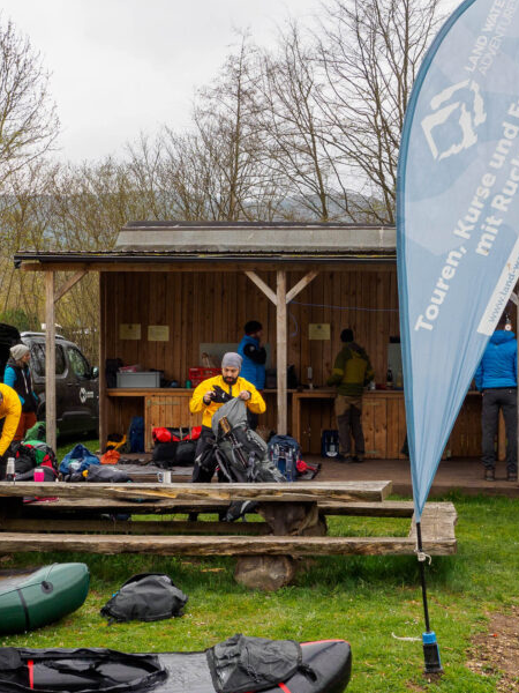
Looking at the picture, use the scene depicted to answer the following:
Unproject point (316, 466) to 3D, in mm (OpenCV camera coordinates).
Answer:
(700, 1462, 10837)

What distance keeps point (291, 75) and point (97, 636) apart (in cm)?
2297

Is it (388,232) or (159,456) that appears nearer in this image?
(159,456)

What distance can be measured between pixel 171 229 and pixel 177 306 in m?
1.39

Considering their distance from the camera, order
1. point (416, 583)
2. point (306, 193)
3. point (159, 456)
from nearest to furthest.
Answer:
point (416, 583) < point (159, 456) < point (306, 193)

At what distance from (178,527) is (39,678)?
375 centimetres

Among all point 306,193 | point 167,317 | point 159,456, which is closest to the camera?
point 159,456

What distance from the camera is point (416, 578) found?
6953mm

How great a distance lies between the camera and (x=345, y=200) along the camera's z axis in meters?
24.5

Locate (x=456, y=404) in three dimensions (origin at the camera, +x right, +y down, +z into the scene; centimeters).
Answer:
(102, 30, 458)

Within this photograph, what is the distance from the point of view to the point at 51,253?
10.9m

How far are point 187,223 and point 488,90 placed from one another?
1028 cm

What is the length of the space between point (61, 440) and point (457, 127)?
35.8 ft

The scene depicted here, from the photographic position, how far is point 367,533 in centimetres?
846

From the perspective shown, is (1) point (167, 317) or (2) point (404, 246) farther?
(1) point (167, 317)

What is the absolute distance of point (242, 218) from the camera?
84.1ft

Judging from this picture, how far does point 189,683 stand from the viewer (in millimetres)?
4080

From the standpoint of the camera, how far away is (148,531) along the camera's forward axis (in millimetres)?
7911

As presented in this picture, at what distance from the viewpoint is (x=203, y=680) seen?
4.10 metres

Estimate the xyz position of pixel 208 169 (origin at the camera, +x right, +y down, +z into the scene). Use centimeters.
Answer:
(-156, -538, 2689)

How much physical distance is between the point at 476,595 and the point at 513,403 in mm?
4604

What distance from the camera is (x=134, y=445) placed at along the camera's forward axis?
12.9 metres

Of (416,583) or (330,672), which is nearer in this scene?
(330,672)
